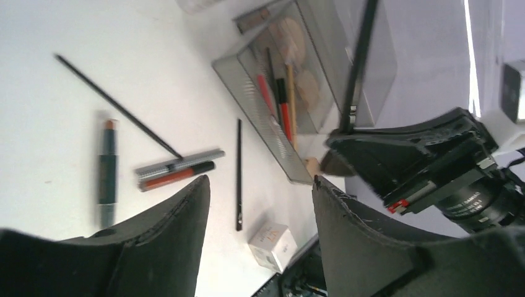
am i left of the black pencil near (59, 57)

no

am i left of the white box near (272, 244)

yes

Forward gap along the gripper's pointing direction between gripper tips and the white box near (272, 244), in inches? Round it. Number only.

3

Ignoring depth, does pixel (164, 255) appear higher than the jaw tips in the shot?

no

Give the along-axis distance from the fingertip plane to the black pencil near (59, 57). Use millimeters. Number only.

139

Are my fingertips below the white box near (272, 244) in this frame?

no

